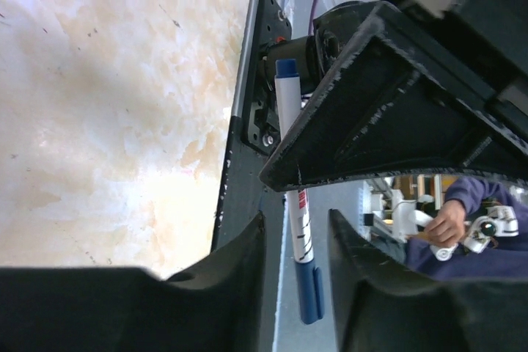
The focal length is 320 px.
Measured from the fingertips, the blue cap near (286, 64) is 69 millimeters away.
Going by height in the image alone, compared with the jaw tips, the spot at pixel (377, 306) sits lower.
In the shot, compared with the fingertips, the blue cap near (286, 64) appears higher.
